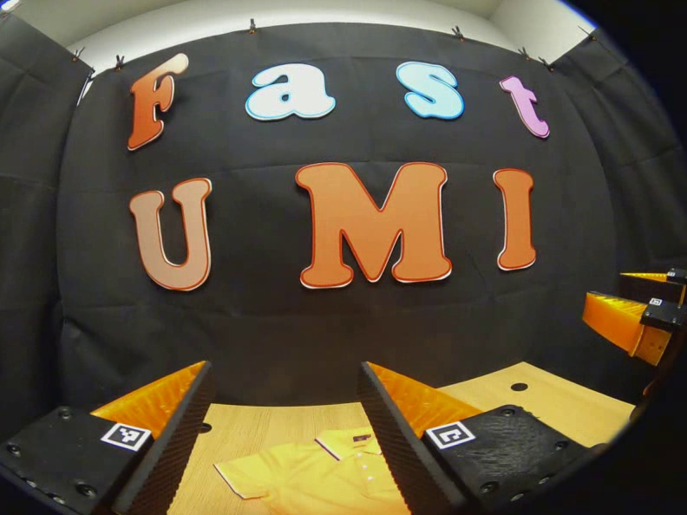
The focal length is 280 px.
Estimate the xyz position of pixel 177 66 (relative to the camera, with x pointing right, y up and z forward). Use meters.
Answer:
(-0.457, 0.666, 0.530)

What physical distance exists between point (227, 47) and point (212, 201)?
0.571m

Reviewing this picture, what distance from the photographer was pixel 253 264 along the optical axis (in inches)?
23.14

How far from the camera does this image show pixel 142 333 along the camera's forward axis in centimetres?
56.3

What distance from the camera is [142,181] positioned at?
0.550 meters

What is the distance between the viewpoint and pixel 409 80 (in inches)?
23.91

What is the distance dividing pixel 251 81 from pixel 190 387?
0.765m

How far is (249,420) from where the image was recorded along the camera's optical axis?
1.761ft

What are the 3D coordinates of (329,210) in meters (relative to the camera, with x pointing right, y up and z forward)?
(-0.029, 0.116, 0.592)

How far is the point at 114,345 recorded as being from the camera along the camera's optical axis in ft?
1.770

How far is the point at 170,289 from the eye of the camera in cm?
57.3

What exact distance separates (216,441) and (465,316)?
0.663 metres

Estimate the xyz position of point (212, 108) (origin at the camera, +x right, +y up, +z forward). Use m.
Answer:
(-0.313, 0.435, 0.552)

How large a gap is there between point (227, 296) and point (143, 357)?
343mm

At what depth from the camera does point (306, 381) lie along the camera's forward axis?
62.6 cm

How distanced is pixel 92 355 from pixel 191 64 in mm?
1058

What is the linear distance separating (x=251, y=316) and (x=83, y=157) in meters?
0.757

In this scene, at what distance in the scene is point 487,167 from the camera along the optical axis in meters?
0.630
